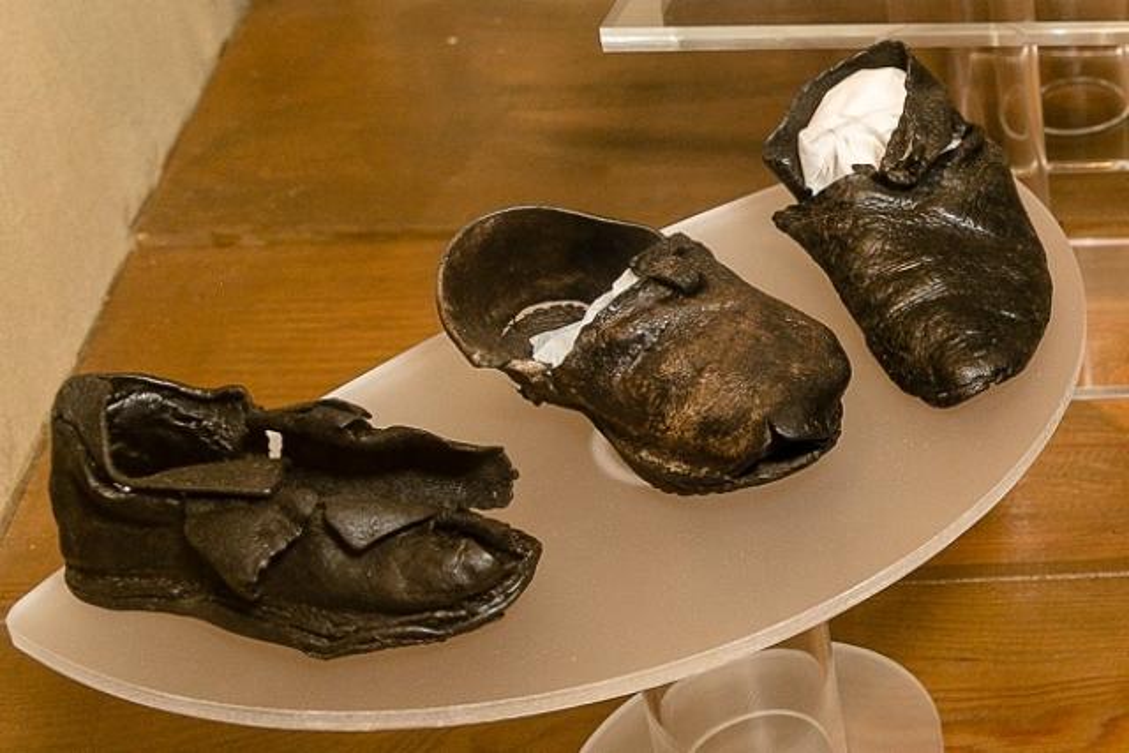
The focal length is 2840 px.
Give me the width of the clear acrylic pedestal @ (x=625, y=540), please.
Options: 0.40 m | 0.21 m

0.21 m

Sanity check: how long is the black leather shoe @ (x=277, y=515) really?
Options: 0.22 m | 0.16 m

0.22 m

